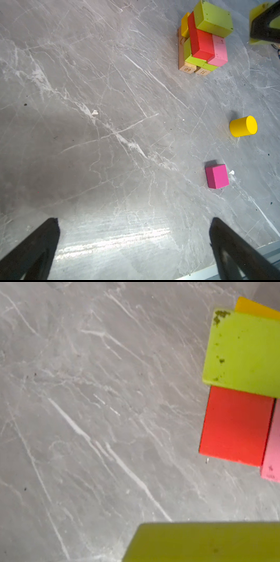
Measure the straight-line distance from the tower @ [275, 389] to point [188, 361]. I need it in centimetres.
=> 7.8
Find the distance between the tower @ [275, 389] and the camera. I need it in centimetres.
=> 13.3
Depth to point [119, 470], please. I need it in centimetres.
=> 22.2
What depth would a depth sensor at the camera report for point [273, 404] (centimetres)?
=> 15.0
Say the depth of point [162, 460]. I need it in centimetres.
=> 21.4
